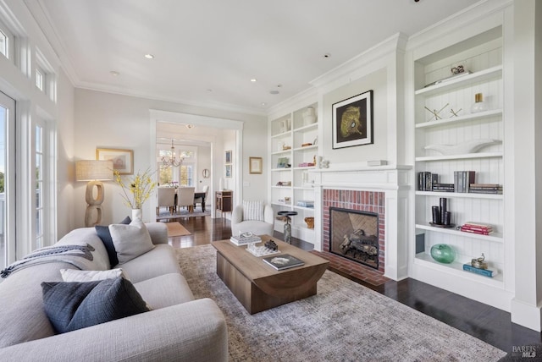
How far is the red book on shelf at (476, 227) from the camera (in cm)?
252.9
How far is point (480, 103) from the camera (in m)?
2.576
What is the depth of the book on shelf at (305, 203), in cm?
507.8
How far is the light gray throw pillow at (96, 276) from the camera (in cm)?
130.4
